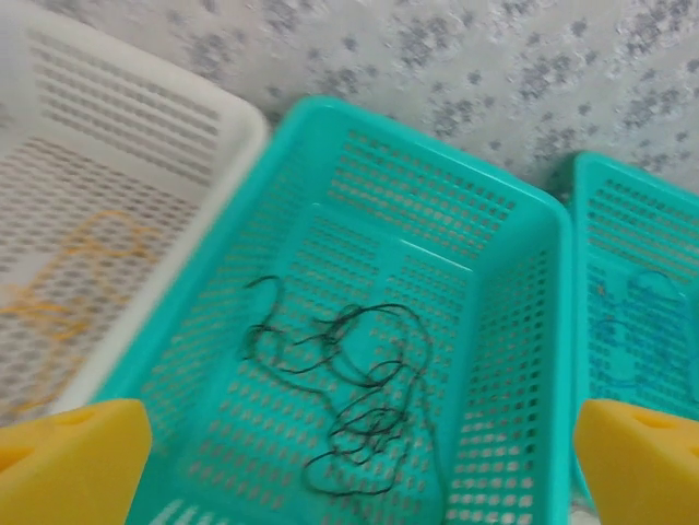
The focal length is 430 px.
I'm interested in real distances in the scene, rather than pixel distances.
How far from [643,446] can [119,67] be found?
0.41 m

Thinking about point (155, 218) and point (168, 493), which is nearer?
point (168, 493)

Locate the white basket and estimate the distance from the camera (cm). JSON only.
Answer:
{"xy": [164, 120], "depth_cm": 36.7}

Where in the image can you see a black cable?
[353,384]

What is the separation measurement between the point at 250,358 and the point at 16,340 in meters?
0.17

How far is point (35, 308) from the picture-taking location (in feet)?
1.04

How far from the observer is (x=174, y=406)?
0.28 metres

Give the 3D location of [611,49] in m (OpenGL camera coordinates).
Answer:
(0.215, 0.179, -0.356)

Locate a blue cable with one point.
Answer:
[642,326]

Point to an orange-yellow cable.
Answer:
(52, 306)

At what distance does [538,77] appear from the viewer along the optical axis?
1.245 feet

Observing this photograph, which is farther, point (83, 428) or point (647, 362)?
point (647, 362)

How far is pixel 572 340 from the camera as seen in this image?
0.31 metres

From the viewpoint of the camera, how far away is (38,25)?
1.110ft

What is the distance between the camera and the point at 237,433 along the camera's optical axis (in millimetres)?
311

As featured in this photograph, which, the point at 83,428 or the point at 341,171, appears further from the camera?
the point at 341,171

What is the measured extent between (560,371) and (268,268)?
0.24 metres

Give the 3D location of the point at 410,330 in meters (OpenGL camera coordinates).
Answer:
(0.051, -0.062, -0.393)

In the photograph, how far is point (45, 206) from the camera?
361 mm

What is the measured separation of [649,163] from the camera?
18.11 inches

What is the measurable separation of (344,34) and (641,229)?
0.38 m
